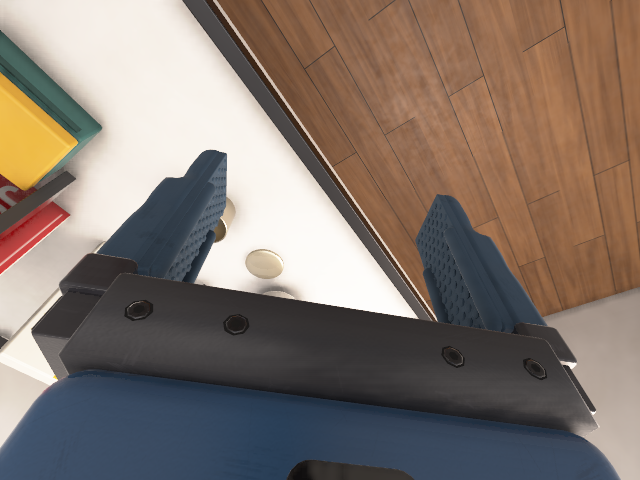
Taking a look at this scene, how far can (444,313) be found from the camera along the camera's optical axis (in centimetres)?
12.0

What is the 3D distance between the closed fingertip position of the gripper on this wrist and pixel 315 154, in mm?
275

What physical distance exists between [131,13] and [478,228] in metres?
1.543

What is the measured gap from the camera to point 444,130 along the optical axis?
126.8cm

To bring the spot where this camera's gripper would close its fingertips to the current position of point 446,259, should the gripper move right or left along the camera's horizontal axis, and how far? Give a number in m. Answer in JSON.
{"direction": "right", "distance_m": 0.046}

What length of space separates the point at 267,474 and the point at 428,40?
1314mm

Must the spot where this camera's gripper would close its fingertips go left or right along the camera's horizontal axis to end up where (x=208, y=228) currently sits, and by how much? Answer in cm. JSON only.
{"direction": "left", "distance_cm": 4.8}

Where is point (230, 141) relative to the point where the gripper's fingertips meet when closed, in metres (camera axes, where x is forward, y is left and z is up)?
(0.287, 0.126, 0.115)

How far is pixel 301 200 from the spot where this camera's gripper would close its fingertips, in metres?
0.344

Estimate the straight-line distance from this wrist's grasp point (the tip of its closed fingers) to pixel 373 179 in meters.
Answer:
1.300

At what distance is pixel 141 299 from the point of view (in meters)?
0.061

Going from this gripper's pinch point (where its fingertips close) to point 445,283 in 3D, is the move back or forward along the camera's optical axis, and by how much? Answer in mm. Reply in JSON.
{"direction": "back", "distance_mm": 27}

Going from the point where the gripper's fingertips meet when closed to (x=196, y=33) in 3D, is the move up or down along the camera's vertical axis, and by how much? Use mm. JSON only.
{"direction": "up", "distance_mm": 214}

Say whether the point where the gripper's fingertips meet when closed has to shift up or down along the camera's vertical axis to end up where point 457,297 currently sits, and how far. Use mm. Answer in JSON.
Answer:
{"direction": "down", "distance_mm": 39}

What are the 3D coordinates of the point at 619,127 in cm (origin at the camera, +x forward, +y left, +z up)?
(123.6, -114.7, 43.1)

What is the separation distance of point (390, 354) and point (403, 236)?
1.578 m

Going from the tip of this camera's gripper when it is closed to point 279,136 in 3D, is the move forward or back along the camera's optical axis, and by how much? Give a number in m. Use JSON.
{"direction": "forward", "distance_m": 0.280}

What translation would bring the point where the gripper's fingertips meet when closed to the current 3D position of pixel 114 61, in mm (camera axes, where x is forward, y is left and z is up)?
(233, 249, 194)

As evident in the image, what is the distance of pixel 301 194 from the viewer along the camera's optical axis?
0.486 m

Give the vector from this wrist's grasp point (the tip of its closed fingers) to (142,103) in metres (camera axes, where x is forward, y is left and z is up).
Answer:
(0.261, 0.231, 0.156)
